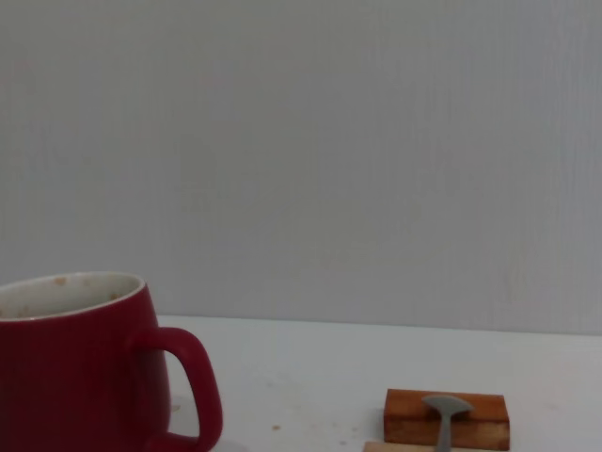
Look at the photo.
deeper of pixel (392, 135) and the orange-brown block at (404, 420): pixel (392, 135)
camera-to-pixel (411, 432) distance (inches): 11.2
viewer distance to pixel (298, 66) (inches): 16.9
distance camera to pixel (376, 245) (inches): 17.7
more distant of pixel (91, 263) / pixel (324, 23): pixel (91, 263)
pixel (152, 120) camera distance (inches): 18.4
